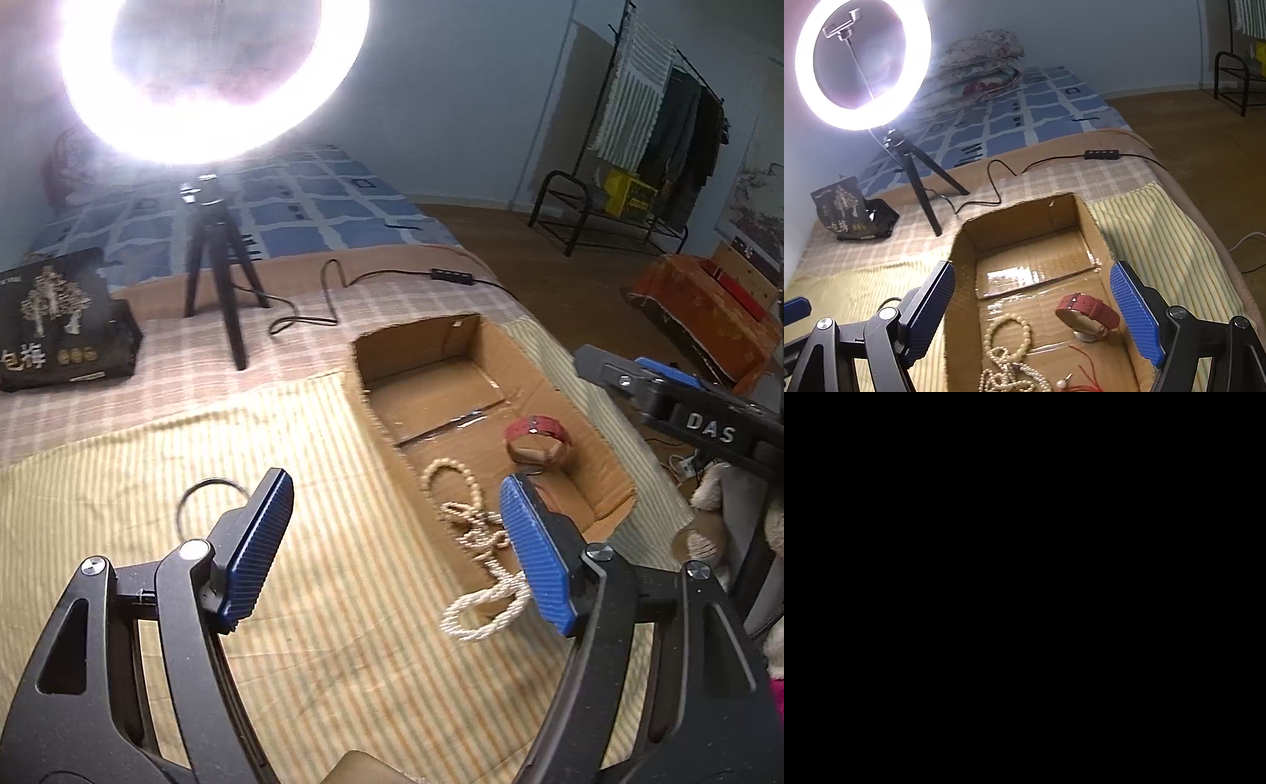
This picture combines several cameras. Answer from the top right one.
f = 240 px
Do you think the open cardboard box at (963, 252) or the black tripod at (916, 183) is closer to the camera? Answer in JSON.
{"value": "open cardboard box"}

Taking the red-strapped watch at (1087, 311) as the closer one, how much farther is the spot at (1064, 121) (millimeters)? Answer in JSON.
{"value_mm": 479}

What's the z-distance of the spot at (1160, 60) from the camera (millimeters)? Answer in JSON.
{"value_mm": 1347}

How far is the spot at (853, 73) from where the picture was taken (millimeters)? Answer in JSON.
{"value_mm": 276}

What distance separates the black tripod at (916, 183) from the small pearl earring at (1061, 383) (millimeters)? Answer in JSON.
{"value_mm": 372}

